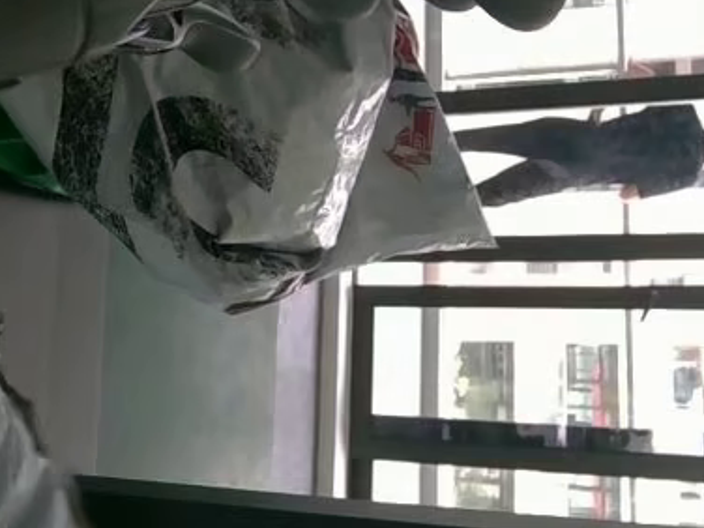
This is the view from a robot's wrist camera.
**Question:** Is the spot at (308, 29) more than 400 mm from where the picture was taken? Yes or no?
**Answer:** No.

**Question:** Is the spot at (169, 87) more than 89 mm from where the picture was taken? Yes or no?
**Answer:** Yes.

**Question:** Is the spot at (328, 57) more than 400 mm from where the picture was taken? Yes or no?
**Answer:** No.

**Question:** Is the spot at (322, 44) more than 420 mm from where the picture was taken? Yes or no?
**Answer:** No.

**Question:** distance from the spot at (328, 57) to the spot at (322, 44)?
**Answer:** 0.4 cm.

